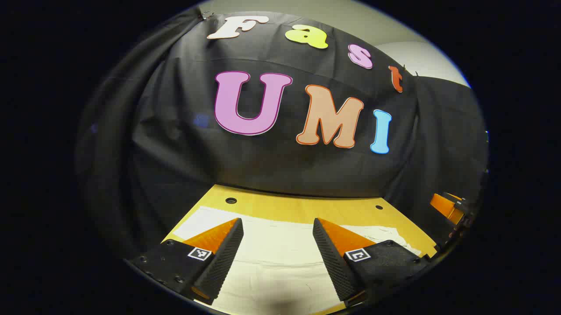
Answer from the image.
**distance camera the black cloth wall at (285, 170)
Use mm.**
It's 602 mm away.

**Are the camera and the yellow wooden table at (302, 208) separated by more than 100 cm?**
no

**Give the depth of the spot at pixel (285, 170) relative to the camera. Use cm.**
I'd say 60.2 cm.

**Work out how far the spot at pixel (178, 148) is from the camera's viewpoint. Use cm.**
That's 51.1 cm.

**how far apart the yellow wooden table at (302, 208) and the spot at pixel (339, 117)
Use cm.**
They're about 46.9 cm apart.

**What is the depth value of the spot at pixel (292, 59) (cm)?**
I'd say 41.1 cm.

